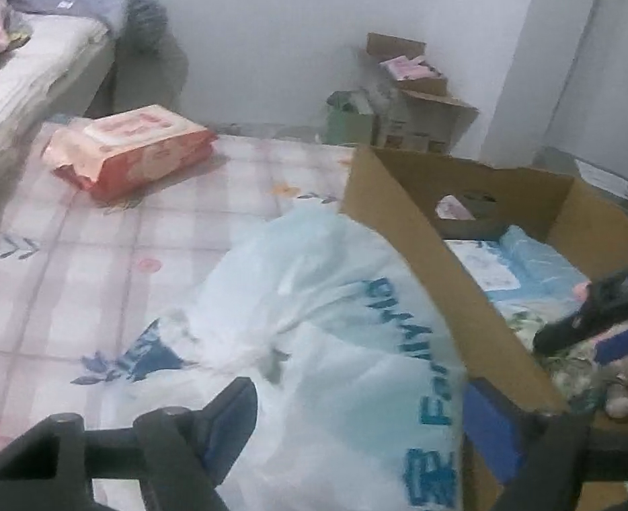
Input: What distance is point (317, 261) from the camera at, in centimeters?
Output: 29.3
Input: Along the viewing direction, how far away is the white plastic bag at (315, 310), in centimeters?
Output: 26.3
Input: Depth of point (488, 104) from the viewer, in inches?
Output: 65.3
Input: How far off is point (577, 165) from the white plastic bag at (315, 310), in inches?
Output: 50.3
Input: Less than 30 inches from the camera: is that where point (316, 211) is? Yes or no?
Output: yes
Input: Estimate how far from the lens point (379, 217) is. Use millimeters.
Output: 400
